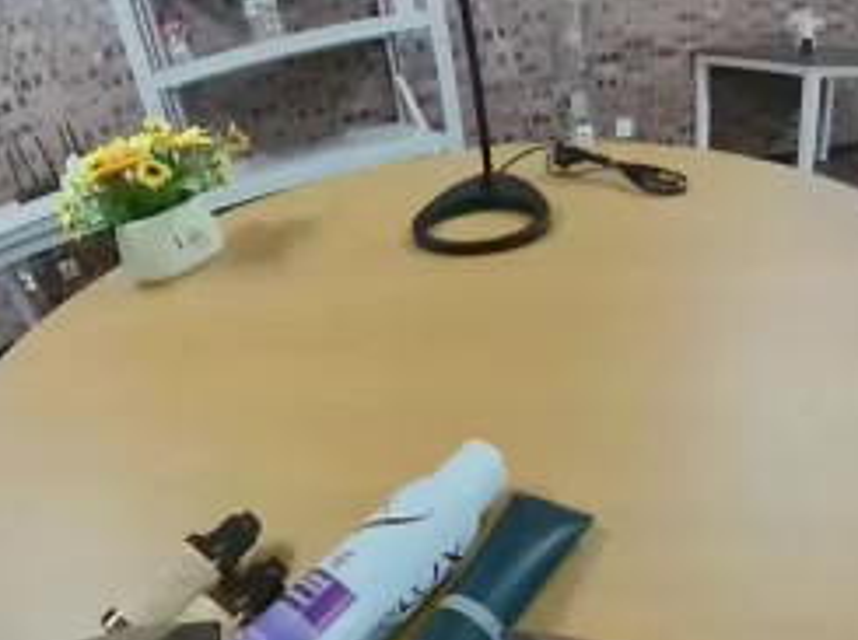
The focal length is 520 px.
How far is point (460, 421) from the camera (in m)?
0.300
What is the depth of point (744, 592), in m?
0.175
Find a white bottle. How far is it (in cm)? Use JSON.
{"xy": [383, 578], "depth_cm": 18.6}
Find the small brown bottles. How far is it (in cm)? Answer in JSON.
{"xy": [197, 571], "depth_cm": 21.4}
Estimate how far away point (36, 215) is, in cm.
152.9
